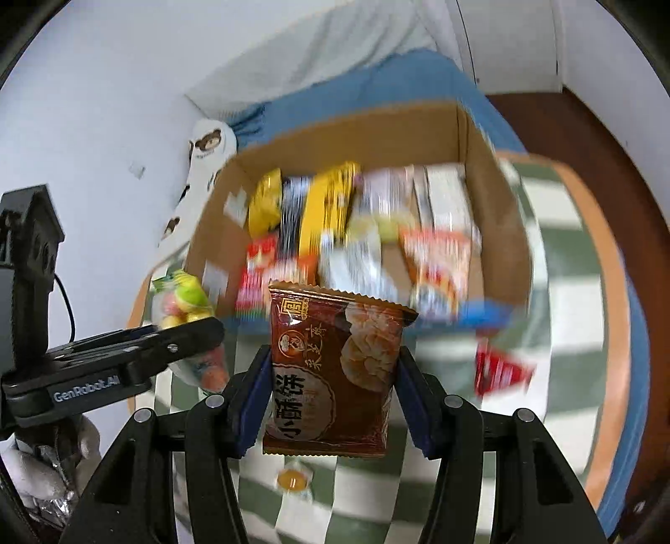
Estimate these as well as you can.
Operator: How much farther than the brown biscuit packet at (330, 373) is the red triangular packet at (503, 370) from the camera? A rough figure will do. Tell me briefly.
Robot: About 12 cm further away.
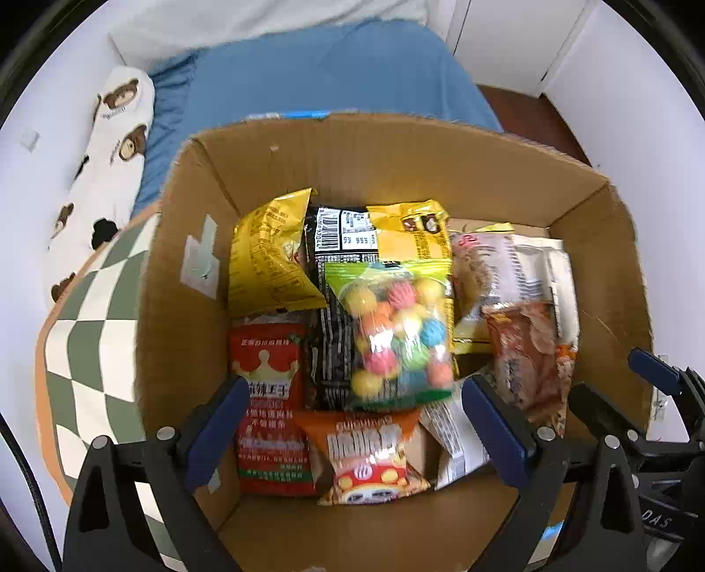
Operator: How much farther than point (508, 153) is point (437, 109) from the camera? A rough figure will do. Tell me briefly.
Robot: About 52 cm further away.
